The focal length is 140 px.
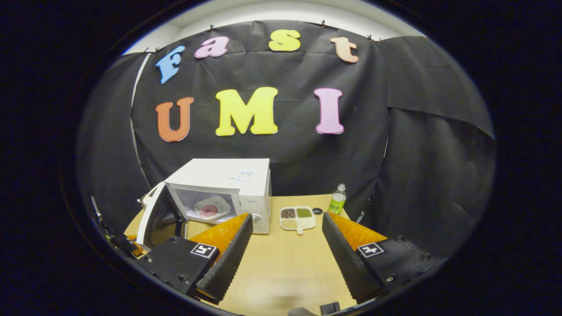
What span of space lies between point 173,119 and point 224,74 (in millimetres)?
454

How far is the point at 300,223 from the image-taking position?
1.828 feet

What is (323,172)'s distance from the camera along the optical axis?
0.881m

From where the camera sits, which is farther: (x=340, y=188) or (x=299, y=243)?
(x=340, y=188)

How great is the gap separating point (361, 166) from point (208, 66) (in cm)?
123.2

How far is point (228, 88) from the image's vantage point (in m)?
0.654

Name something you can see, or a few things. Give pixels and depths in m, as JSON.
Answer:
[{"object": "green-labelled bottle", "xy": [337, 204], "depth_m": 0.518}, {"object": "microwave", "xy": [224, 184], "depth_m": 0.442}]

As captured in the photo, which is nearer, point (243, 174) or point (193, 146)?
point (243, 174)

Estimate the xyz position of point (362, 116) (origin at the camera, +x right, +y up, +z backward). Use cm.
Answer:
(51.6, 33.2, -74.5)

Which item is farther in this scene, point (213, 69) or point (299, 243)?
point (213, 69)

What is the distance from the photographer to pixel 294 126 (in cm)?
77.2

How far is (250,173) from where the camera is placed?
20.81 inches

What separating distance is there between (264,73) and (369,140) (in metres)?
0.824

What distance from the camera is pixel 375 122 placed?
0.754 metres

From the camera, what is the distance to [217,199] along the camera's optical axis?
61.5cm

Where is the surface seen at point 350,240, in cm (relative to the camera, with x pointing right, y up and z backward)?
(5.3, -6.9, -8.2)

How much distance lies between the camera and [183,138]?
717 millimetres

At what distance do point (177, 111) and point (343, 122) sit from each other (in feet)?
3.411
